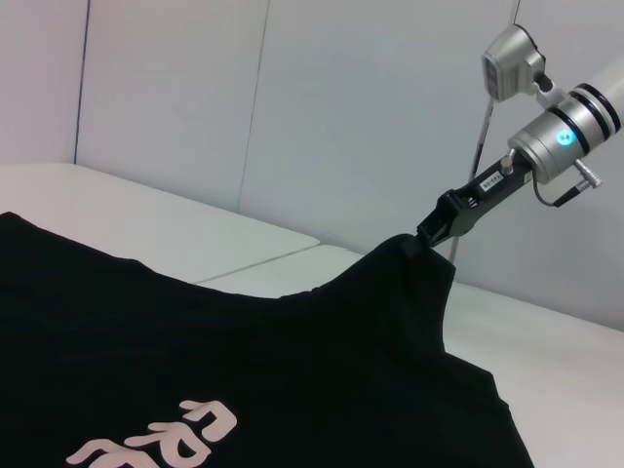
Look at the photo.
Q: what is distance of the shirt at pixel column 196, row 361 to the camera
In m, please.
A: 0.470
Q: Distance from pixel column 481, row 401 to the shirt at pixel column 196, row 361? In m, please.
A: 0.231
Q: Quick one: depth of pixel column 481, row 401? In m, please.
A: 0.484
Q: What's the depth to pixel column 369, row 97? In m, please.
A: 0.866
Q: what depth is pixel column 513, row 208 at
In m, please.
A: 0.803
